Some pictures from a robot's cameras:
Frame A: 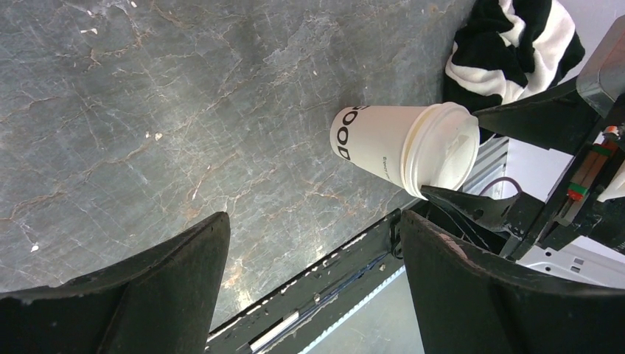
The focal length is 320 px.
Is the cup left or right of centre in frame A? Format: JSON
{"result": "right"}
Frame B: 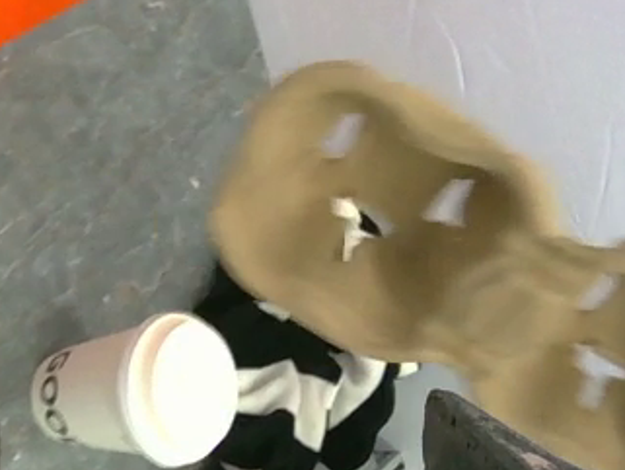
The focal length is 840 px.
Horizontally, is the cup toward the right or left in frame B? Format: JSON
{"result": "left"}
